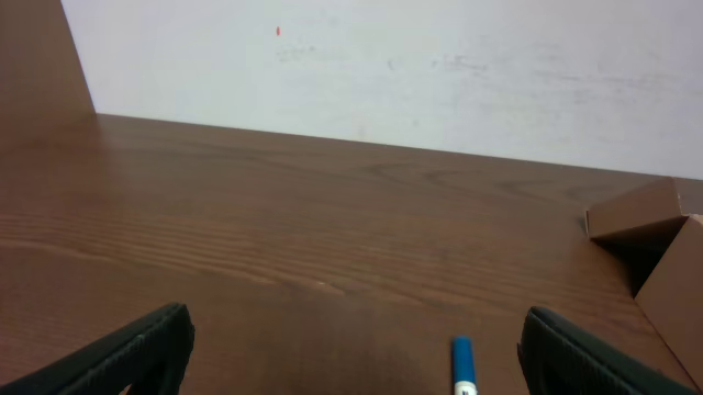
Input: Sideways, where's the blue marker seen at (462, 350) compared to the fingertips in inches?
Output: 3.3 right
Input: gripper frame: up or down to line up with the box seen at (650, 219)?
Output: down
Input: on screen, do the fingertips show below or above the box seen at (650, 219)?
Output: below
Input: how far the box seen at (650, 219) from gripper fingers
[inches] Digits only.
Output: 14.4
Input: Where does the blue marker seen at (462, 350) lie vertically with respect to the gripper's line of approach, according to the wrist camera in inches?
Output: 6.0 down
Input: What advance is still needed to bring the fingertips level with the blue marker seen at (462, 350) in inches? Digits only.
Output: 4.8
